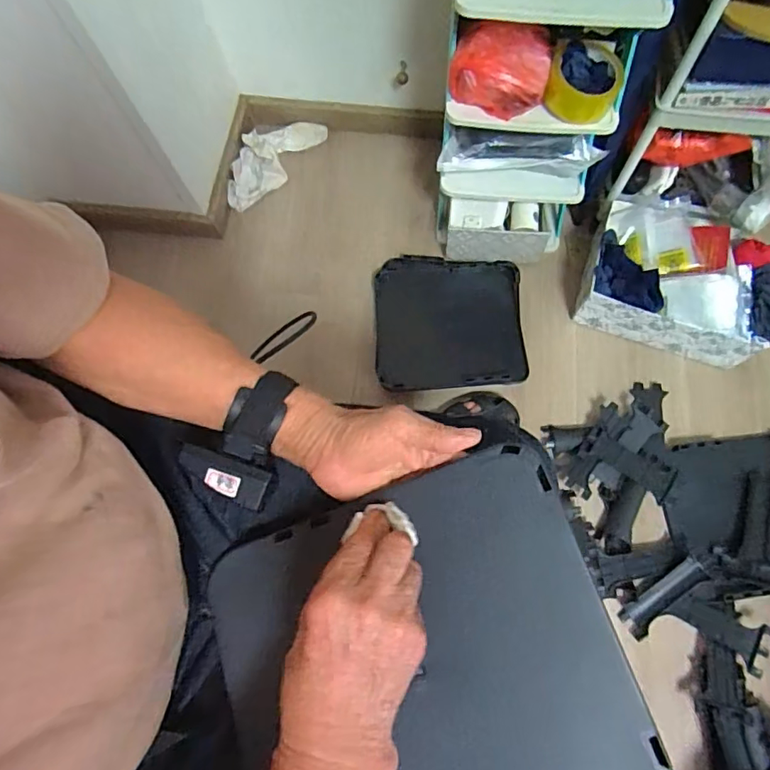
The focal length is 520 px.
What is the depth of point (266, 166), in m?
0.997
